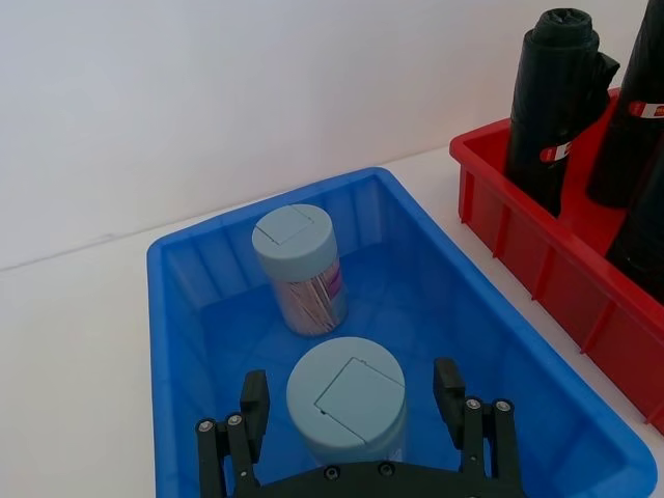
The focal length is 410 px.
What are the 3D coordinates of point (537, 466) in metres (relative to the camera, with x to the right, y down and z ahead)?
(0.101, 0.110, 0.201)

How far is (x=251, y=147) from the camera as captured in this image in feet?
1.25

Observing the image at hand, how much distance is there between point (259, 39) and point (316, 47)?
0.05 meters

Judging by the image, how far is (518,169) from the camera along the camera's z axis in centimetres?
26.8

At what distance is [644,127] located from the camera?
278mm

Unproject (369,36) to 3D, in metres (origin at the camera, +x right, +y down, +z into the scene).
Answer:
(0.031, -0.178, 0.351)

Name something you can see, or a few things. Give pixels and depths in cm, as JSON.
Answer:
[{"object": "cotton swabs", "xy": [298, 264], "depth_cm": 22.5}]

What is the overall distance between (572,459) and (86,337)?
12.79 inches

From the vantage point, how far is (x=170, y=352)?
204 mm

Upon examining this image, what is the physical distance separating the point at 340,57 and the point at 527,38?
0.17 metres

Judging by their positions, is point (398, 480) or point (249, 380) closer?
point (398, 480)

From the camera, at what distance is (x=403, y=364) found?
0.26 metres

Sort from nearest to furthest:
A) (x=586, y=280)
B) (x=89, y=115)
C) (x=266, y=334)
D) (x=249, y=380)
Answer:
(x=249, y=380) → (x=586, y=280) → (x=266, y=334) → (x=89, y=115)

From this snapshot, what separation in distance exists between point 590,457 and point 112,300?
1.111 feet

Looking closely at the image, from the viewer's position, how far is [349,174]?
30.4 cm

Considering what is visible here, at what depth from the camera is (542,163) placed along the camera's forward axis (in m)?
0.26

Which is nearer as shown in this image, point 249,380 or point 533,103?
point 249,380

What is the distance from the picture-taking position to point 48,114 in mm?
313
